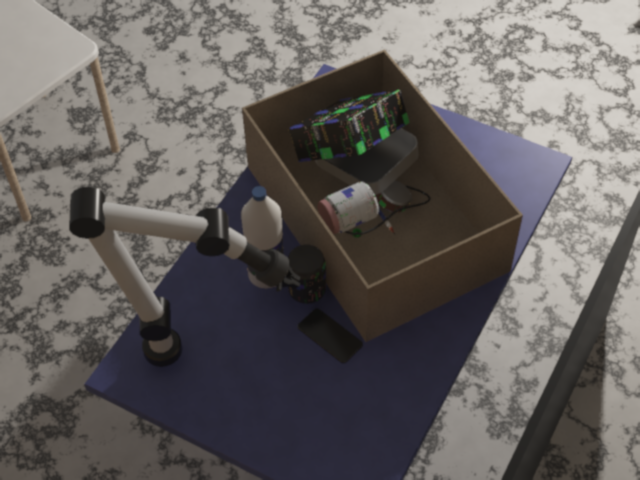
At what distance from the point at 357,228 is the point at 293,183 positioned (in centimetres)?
25.3

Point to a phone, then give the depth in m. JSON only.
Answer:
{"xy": [330, 335], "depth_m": 2.572}

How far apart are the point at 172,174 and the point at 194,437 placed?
142.2 centimetres

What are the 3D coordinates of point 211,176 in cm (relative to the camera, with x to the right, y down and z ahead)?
(-35.4, -20.7, 367.9)

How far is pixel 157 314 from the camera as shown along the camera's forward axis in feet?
7.907

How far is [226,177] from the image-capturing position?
12.060 feet

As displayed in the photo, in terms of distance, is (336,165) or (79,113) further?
(79,113)

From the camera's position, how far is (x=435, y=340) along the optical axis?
257.0cm

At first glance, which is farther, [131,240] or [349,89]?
[131,240]

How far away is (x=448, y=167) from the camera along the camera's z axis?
108.09 inches

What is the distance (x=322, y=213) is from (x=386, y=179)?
0.759ft

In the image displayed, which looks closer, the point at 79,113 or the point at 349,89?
the point at 349,89

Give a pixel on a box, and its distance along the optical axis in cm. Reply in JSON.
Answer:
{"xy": [349, 126], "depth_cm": 259.0}

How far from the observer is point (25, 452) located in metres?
3.108

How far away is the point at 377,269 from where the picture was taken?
105.69 inches

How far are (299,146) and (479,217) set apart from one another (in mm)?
464

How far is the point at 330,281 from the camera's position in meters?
2.628

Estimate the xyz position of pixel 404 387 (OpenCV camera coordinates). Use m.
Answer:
(0.188, 0.327, 2.500)

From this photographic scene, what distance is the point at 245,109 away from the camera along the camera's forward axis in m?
2.702
